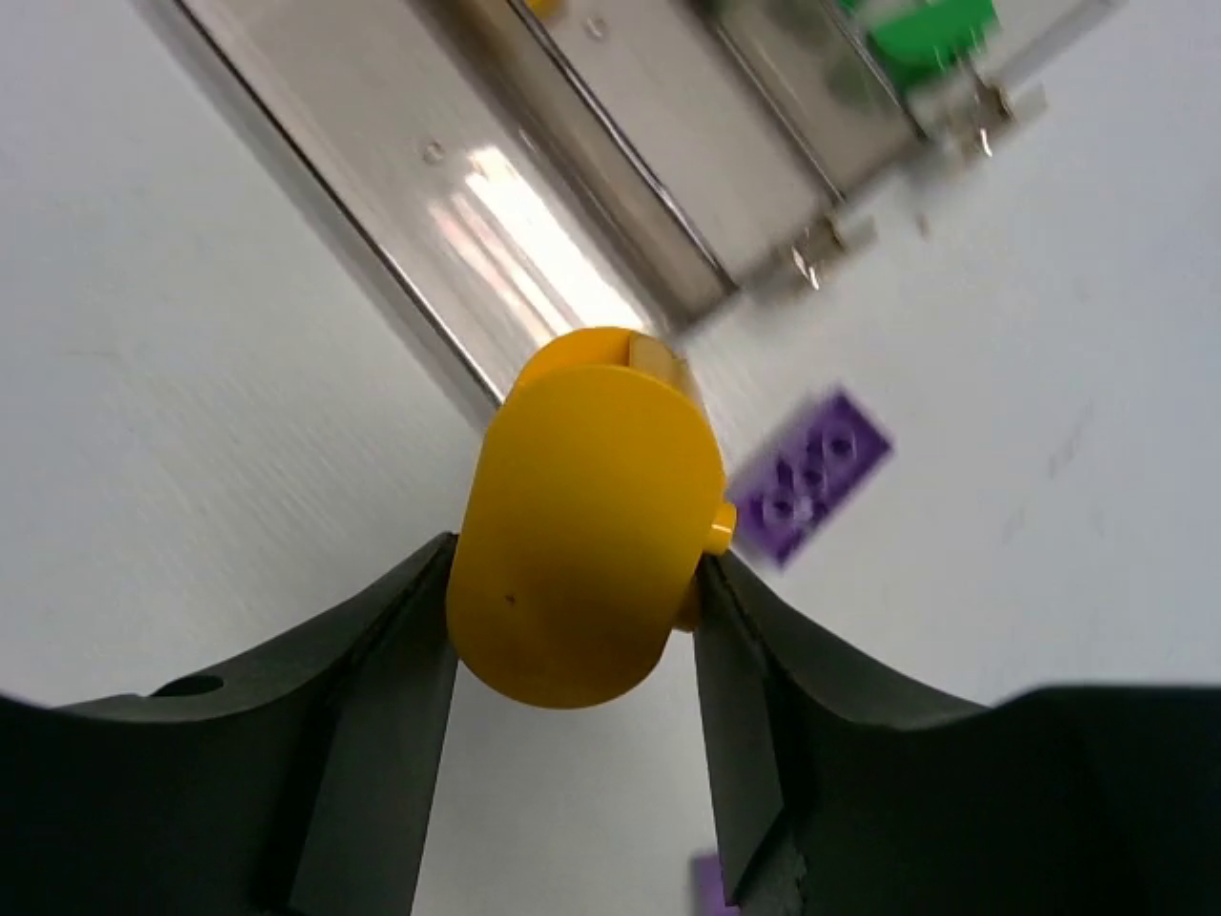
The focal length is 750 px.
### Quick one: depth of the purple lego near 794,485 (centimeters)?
27.3 centimeters

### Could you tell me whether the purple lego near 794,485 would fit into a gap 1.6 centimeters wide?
no

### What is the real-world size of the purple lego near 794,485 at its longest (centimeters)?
6.4 centimeters

